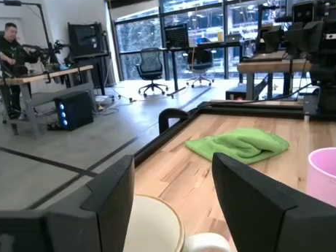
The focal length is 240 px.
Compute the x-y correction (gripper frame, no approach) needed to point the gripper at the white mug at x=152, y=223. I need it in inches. Move 0.4 inches to the left and 3.4 inches down to align with the white mug at x=152, y=223.
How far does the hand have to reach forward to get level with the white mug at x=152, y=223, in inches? About 2.2 inches, forward only.
